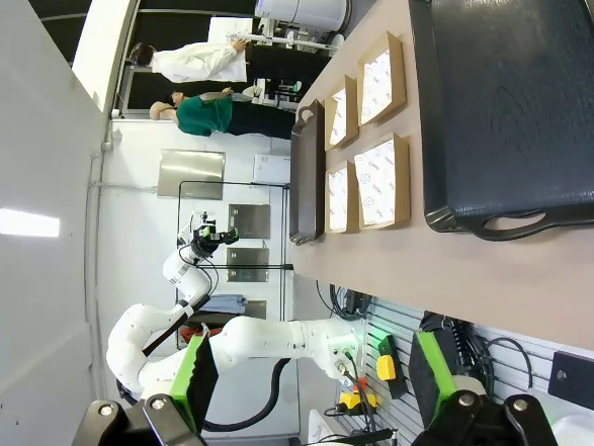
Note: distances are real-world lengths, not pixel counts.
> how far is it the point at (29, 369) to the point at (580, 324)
Roughly 9.9 ft
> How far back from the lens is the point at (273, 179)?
Roughly 14.6 ft
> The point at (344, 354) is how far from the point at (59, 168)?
Roughly 9.6 ft
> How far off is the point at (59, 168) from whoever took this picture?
Roughly 8.9 ft
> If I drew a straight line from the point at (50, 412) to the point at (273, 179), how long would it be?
Roughly 11.4 ft
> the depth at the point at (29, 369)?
Roughly 6.7 ft
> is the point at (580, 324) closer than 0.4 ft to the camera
Nope
